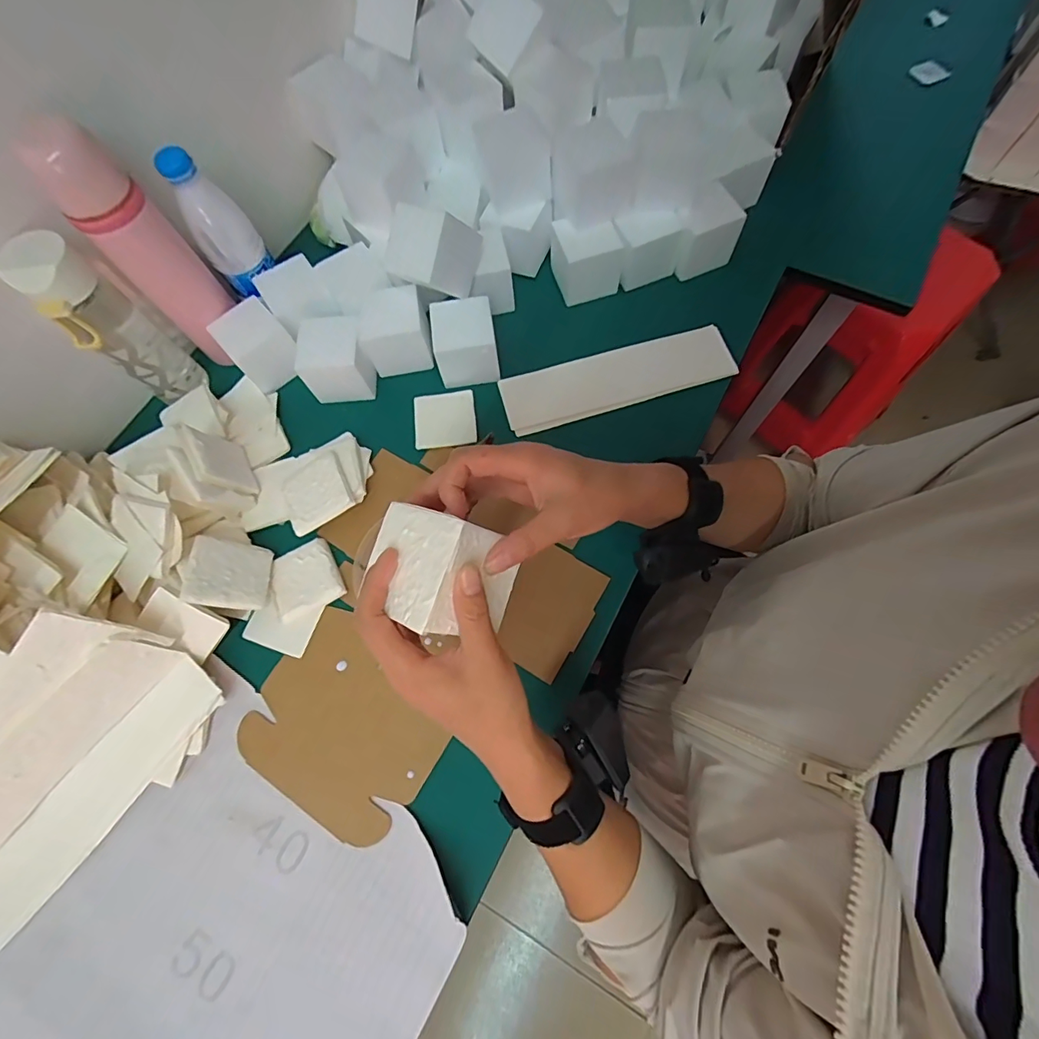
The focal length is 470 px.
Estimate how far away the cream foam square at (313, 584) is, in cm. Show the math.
Edges: (271, 592), (337, 565)
Physical size ≈ 7.1 cm
Size in pixels = sqrt((337 - 271)^2 + (592 - 565)^2) = 71 px
Distance from the camera = focal length * physical size / size in pixels = 470 * 7.1 / 71 = 47.0 cm
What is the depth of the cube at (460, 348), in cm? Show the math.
Edges: (457, 300), (470, 386)
Physical size ≈ 9.8 cm
Size in pixels = sqrt((470 - 457)^2 + (386 - 300)^2) = 87 px
Distance from the camera = focal length * physical size / size in pixels = 470 * 9.8 / 87 = 52.9 cm
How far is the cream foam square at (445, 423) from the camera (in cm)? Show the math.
Edges: (414, 419), (476, 419)
Physical size ≈ 7.0 cm
Size in pixels = 476 - 414 = 62 px
Distance from the camera = focal length * physical size / size in pixels = 470 * 7.0 / 62 = 53.1 cm
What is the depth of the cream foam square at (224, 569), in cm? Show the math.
Edges: (177, 566), (269, 581)
Physical size ≈ 9.0 cm
Size in pixels = sqrt((269 - 177)^2 + (581 - 566)^2) = 93 px
Distance from the camera = focal length * physical size / size in pixels = 470 * 9.0 / 93 = 45.5 cm
